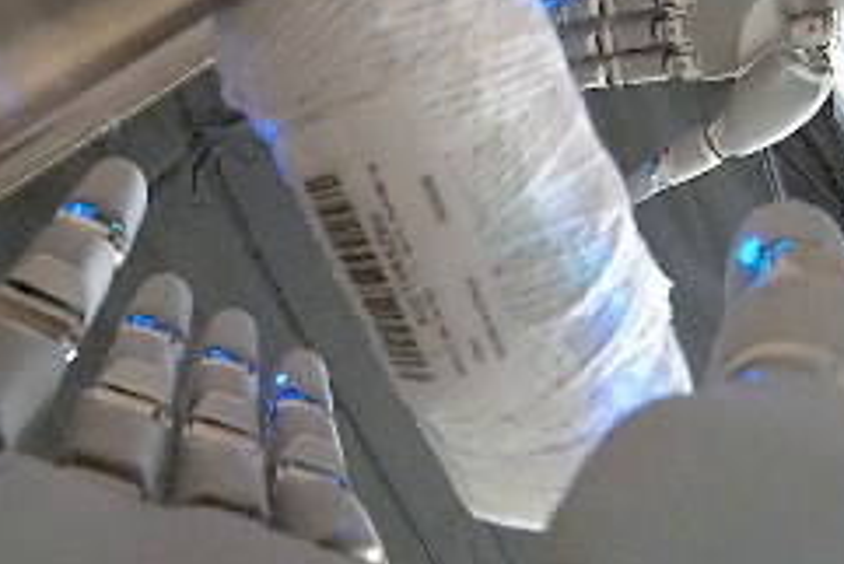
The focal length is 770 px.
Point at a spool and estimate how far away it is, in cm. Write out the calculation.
Location: (478, 250)
Opposite edges: (340, 281), (595, 133)
Apparent size = √((595 - 340)² + (281 - 133)²) = 295 px
Physical size ≈ 4.6 cm
Distance from the camera = focal length · physical size / apparent size = 770 · 4.6 / 295 = 12.0 cm
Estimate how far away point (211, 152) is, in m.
0.87
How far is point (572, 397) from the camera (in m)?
0.13
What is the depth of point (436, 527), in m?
1.12
